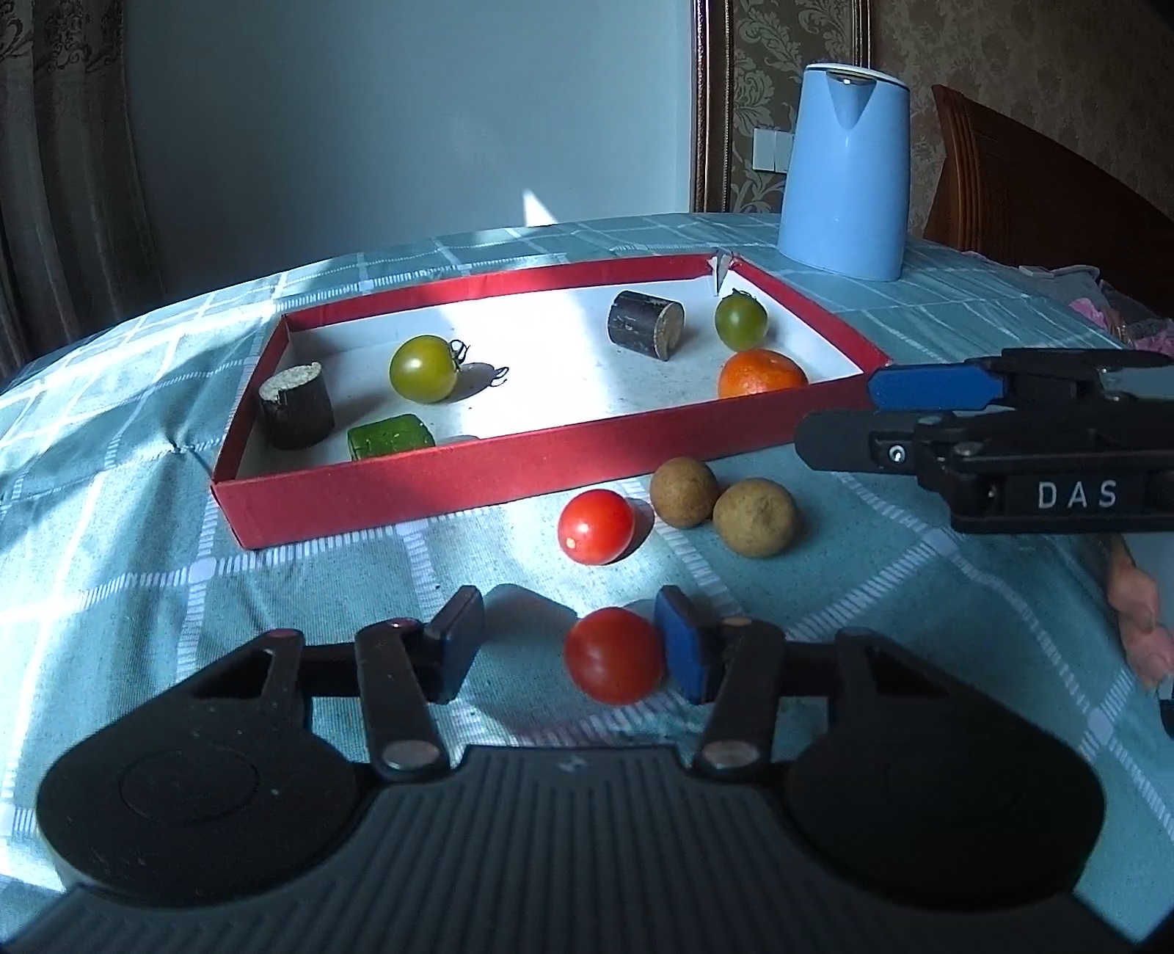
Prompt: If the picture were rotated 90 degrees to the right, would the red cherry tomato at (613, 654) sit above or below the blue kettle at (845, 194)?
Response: above

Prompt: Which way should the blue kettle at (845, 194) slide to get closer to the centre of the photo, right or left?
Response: left

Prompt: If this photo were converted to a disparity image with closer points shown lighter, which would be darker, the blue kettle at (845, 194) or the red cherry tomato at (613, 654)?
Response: the blue kettle

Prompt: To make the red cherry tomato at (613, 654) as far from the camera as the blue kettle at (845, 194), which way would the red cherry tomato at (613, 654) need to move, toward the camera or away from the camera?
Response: away from the camera

